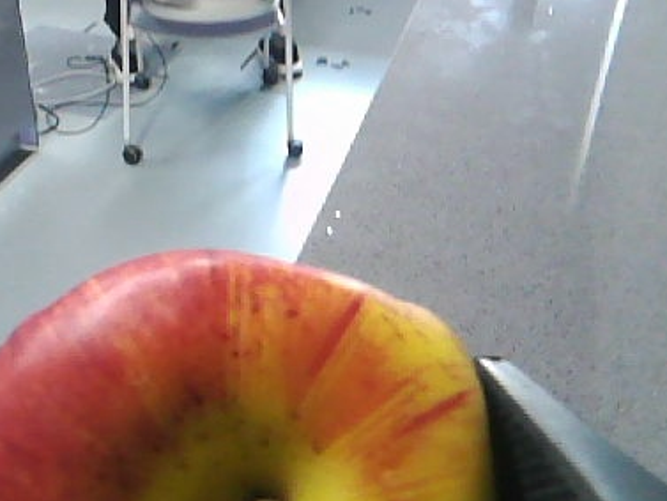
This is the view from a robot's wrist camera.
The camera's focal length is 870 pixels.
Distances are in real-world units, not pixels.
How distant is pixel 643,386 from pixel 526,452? 71.3 centimeters.
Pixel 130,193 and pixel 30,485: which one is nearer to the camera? Pixel 30,485.
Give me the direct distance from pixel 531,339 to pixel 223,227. 162.9 centimeters.
